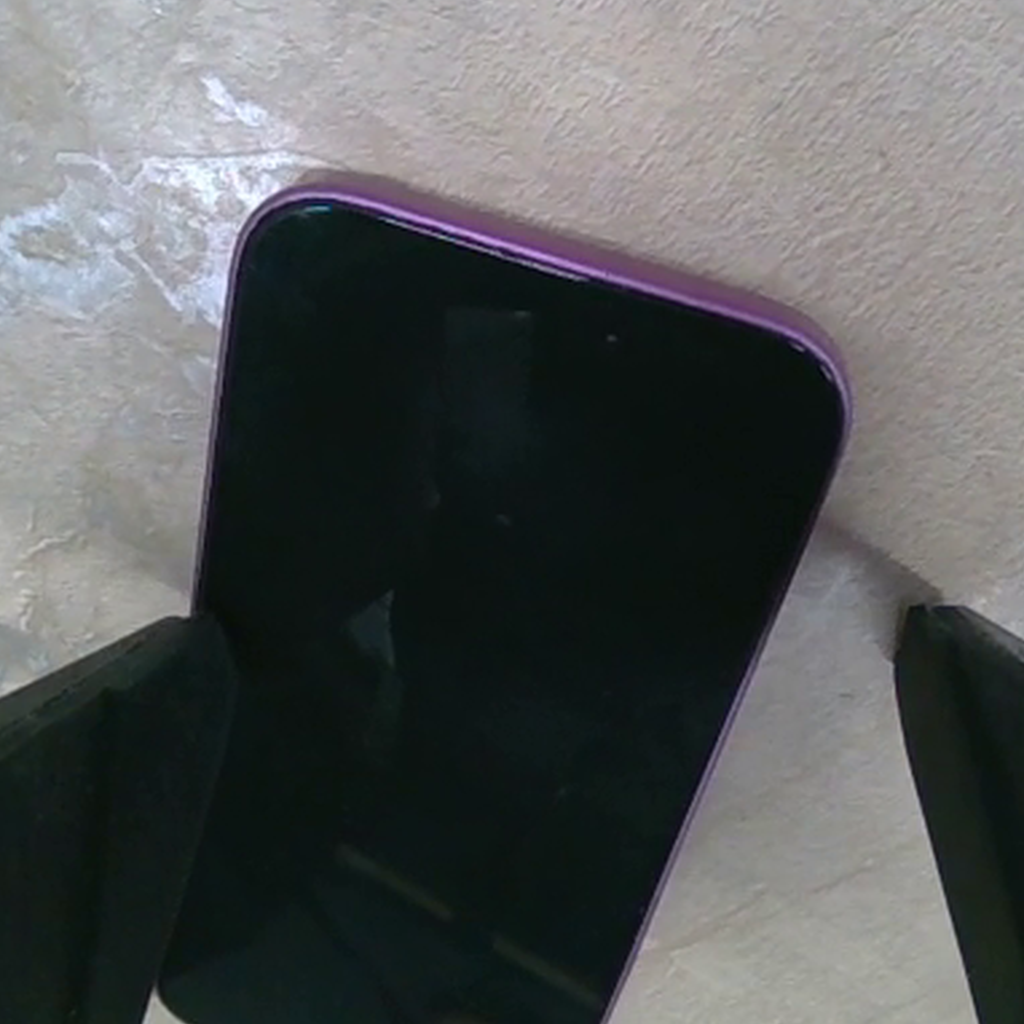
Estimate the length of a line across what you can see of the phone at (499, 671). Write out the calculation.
True span ≈ 7.0 cm
Endpoints: (197, 579), (720, 739)
Apparent span = √((720 - 197)² + (739 - 579)²) = 547 px
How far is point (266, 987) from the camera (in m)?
0.181
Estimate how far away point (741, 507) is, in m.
0.134
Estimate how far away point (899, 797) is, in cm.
16.4
